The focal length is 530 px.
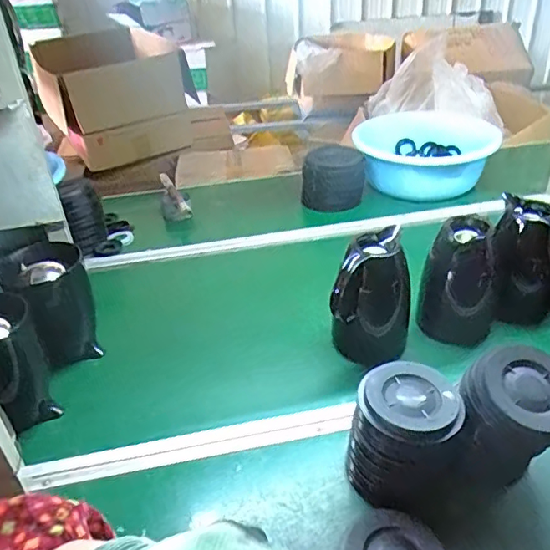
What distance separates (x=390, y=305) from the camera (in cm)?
86.7

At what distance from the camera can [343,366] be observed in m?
0.869

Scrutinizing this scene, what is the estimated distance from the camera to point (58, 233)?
43.05 inches

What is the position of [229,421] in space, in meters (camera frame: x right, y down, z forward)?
(-0.067, 0.217, 0.777)

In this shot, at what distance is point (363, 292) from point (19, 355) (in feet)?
1.671

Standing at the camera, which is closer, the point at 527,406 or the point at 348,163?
the point at 527,406

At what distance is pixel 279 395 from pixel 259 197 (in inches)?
27.53

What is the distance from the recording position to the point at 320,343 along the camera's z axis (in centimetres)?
92.1

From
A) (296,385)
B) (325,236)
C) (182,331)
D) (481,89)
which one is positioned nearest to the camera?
(296,385)

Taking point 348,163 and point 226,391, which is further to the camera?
point 348,163

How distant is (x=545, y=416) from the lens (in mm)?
594

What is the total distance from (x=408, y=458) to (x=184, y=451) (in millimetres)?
318

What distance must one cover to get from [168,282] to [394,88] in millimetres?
1477

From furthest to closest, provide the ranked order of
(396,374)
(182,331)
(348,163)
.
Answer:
(348,163) → (182,331) → (396,374)

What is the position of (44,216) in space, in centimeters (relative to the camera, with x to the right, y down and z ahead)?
(-47.1, -12.0, 107.4)

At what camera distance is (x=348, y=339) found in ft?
2.871

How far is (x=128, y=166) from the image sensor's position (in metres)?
1.959

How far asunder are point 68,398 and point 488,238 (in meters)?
0.741

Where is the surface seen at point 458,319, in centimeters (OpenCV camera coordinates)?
(32.5, 7.9, 92.9)

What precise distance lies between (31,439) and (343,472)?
1.591 feet

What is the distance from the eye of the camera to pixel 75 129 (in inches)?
71.45

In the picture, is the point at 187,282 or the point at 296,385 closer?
the point at 296,385

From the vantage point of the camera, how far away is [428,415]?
24.04 inches
